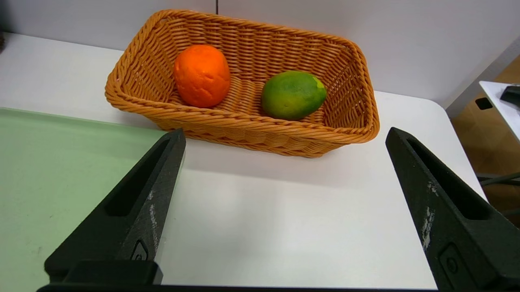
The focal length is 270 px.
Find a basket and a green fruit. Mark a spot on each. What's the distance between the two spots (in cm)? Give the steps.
Basket: at (266, 50), depth ≈ 39.9 cm
Green fruit: at (295, 91), depth ≈ 33.0 cm
Difference across the image ≈ 8.6 cm
Depth difference = 39.9 − 33.0 = 6.9 cm
Distance = √(difference across the image² + depth difference²) = √(8.6² + 6.9²) = 11.0 cm
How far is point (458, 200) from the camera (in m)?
0.09
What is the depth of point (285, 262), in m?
0.28
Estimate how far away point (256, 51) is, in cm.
39.9
